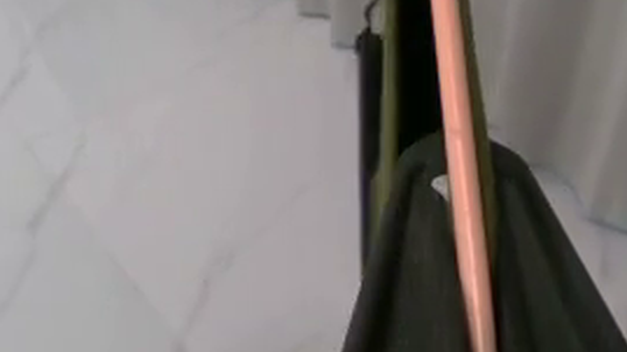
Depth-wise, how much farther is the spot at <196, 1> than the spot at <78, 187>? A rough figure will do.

The spot at <196, 1> is 47 cm farther back.

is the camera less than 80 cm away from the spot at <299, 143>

no

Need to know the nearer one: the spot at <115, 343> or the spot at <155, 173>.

The spot at <115, 343>, it seems.

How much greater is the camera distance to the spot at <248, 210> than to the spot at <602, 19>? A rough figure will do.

31 cm, approximately.

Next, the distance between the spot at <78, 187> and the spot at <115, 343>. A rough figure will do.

roughly 40 cm

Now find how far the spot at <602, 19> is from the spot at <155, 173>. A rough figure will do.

Best guess: 96 cm.

